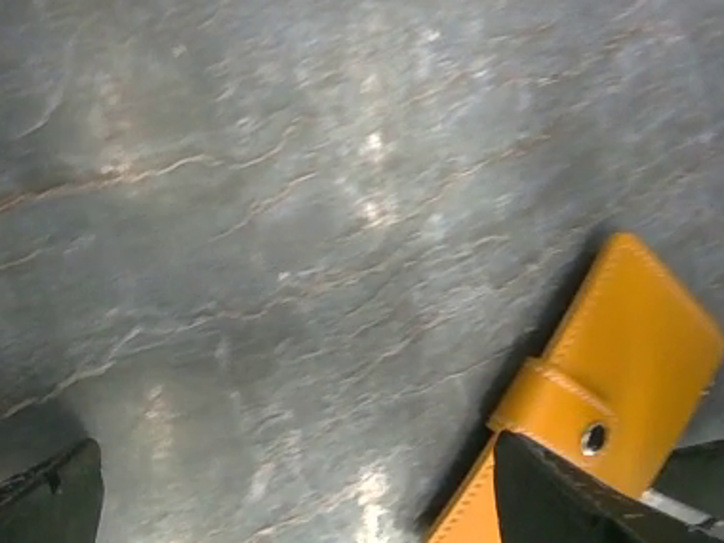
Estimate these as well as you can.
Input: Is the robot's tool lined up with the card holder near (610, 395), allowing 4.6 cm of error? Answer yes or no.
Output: no
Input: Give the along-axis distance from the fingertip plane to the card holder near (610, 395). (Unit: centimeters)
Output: 4.8
